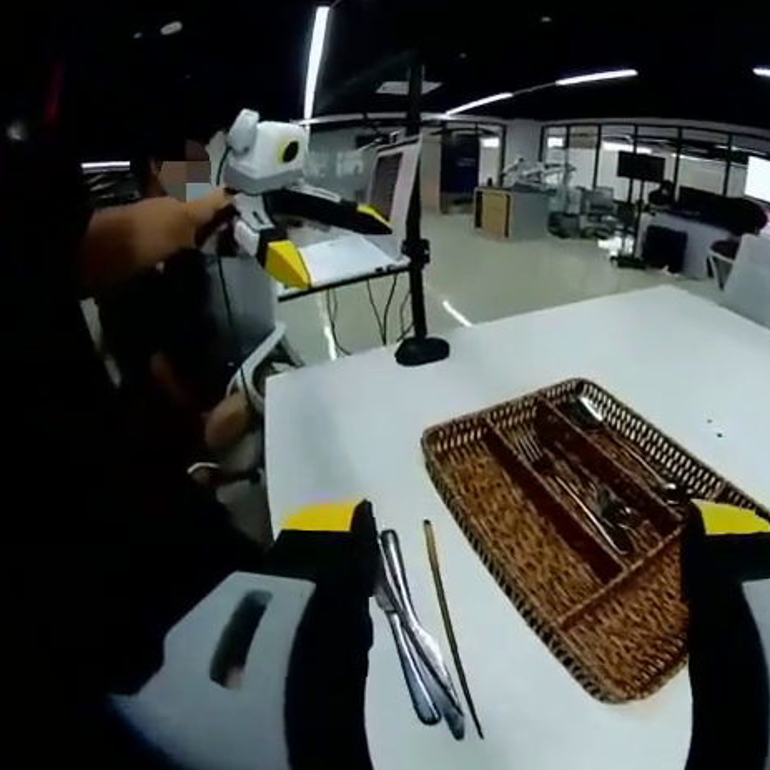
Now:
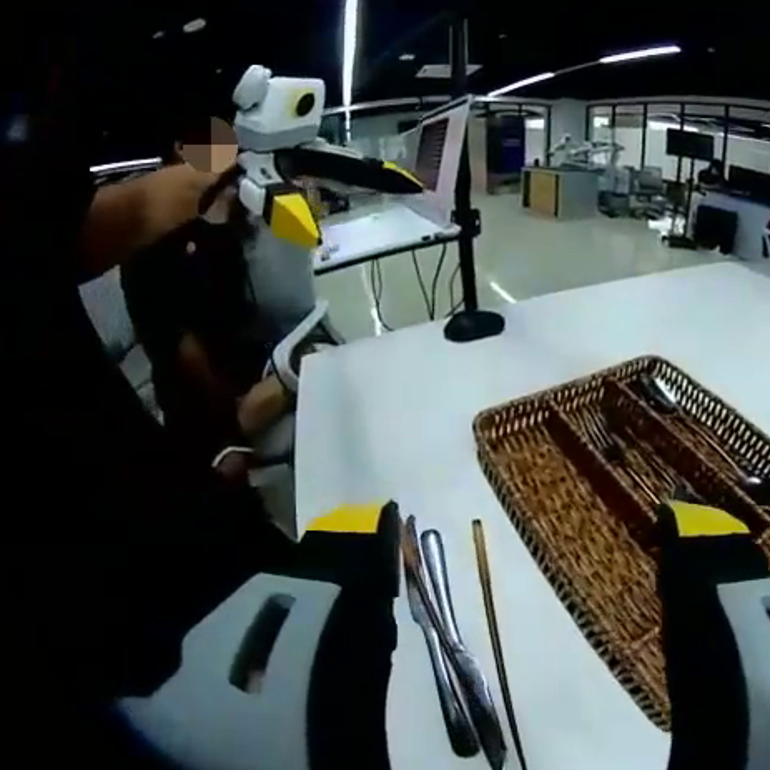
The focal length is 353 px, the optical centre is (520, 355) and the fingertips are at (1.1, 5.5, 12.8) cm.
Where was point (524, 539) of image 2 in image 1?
[467, 535]
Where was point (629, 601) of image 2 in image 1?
[559, 587]
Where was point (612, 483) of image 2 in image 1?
[540, 489]
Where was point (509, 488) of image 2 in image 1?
[451, 491]
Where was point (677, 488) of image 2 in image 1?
[600, 493]
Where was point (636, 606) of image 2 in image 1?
[565, 591]
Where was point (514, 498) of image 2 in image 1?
[456, 499]
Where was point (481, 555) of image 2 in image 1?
[431, 550]
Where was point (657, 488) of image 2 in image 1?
[582, 493]
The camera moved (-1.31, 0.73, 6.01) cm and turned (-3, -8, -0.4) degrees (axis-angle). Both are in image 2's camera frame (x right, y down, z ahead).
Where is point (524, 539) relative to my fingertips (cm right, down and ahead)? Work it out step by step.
Match in image 1: (467, 535)
Lens distortion: too large to triangulate
Depth by eye ~ 26.8 cm
Right of the camera ~ 0.3 cm
Down from the camera ~ 15.6 cm
Offset = (right, down, depth) - fingertips = (0.3, 15.6, 26.8) - (1.1, 5.5, 12.8) = (-0.8, 10.1, 14.0) cm
Between the fingers? no
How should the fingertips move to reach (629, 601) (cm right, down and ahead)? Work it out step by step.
Match in image 1: (559, 587)
Lens distortion: too large to triangulate
Depth by eye ~ 21.7 cm
Right of the camera ~ 8.5 cm
Down from the camera ~ 19.3 cm
Offset = (right, down, depth) - fingertips = (8.5, 19.3, 21.7) - (1.1, 5.5, 12.8) = (7.4, 13.8, 8.9) cm
Between the fingers? no
